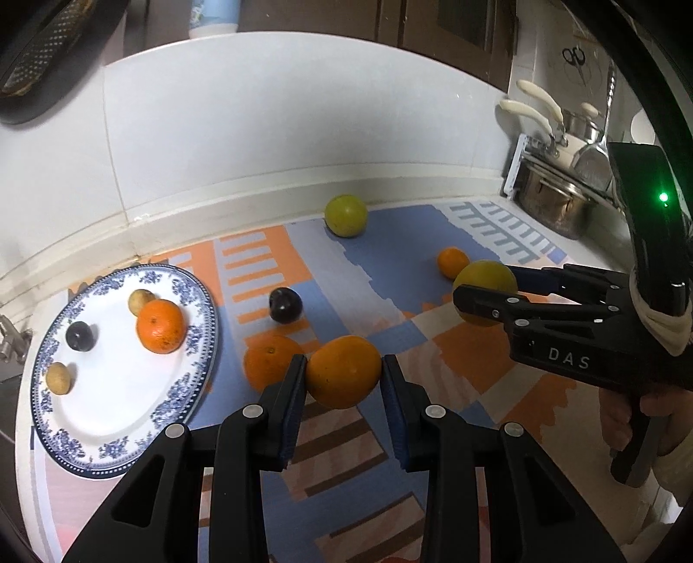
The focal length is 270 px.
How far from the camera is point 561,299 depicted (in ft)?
0.839

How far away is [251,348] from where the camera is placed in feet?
0.505

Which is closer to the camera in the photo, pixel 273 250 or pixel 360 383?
pixel 360 383

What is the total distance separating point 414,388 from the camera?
91mm

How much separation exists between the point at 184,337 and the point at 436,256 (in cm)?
26.8

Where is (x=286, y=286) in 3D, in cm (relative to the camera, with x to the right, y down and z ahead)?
(-5.2, -0.7, 23.9)

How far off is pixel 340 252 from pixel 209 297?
14.2 cm

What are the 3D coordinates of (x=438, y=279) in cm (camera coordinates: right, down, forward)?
(9.8, -1.5, 26.3)

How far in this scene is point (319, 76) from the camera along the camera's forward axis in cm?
23.7

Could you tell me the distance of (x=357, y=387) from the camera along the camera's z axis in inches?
4.11

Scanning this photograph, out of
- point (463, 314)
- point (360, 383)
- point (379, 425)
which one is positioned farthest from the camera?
point (463, 314)

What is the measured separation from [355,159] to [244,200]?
0.537 feet

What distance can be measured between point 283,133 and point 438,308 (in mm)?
263

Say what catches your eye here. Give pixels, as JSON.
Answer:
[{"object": "dark plum", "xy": [79, 336]}, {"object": "blue-and-white plate", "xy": [108, 411]}]

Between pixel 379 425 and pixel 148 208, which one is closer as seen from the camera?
pixel 379 425

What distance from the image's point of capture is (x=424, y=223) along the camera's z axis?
0.349 m

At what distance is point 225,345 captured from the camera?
18.5 centimetres

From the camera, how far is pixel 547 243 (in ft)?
1.205
